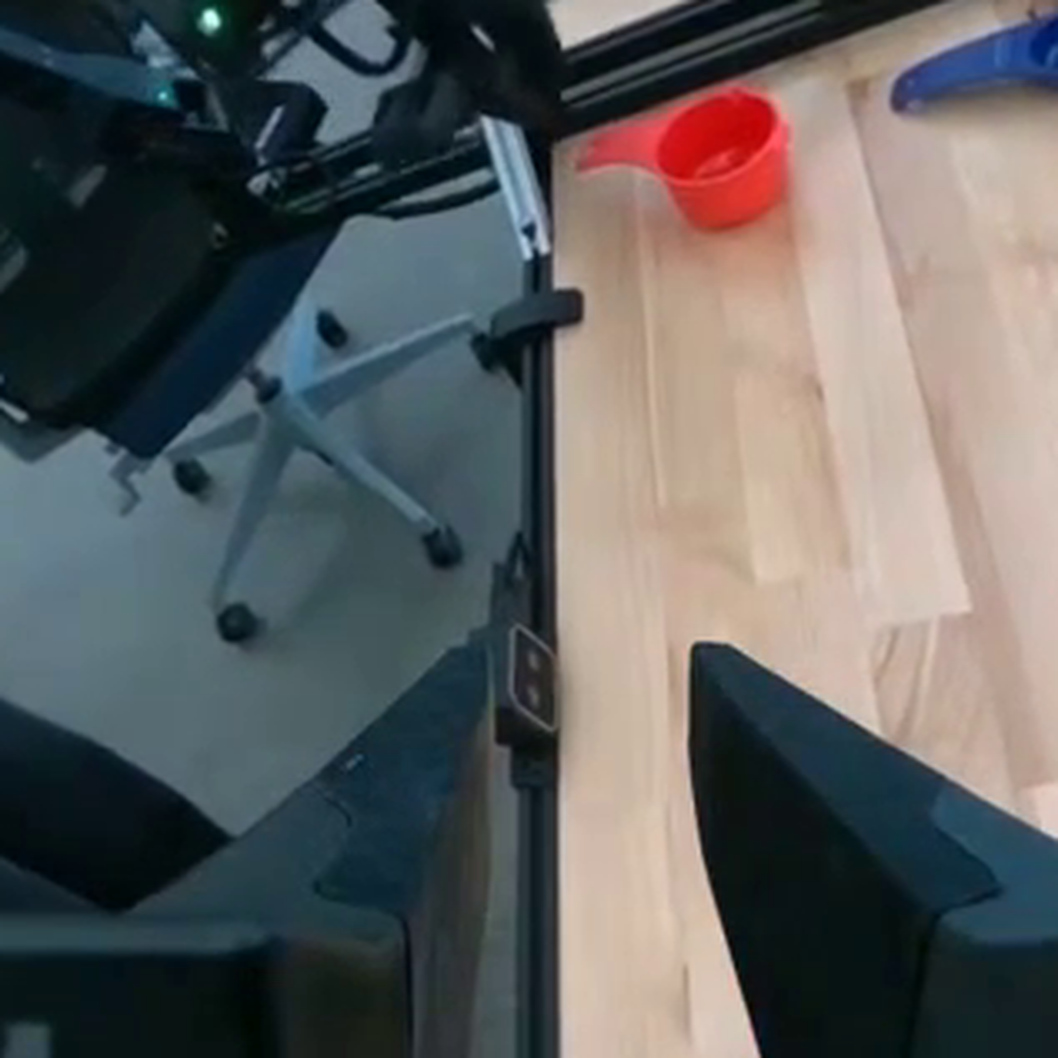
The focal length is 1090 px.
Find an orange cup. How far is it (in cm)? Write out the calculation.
Position in the image: (712, 145)
Opposite edges: (670, 110), (710, 227)
Size in pixels = √((710 - 670)² + (227 - 110)²) = 124 px
True size ≈ 7.8 cm
Distance = focal length × true size / size in pixels = 1090 × 7.8 / 124 = 68.6 cm
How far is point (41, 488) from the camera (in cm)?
222.4
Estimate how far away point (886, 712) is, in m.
0.464
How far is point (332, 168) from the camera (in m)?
0.831
